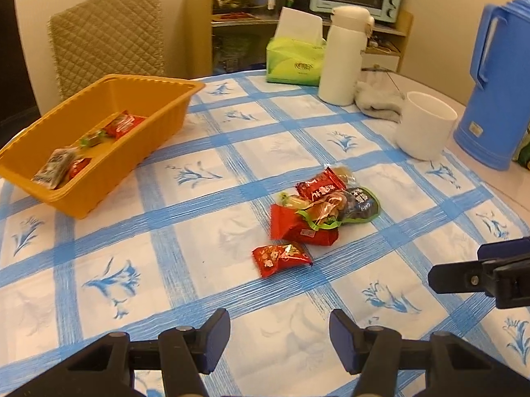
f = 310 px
1. If this photo were flipped horizontally, which side of the small red packet at pixel 282,259 would the white mug appear on, left or right?
left
2. If you stood behind the lens, would the white mug be on your right compared to the small red packet at pixel 282,259?
yes
3. If a hand at the photo's centre retreats from the orange tray at pixel 153,117, does it go left or right?
right
4. If the orange tray at pixel 153,117 swapped spots with whatever lies at the centre of the frame, would the centre item head right or left?
left
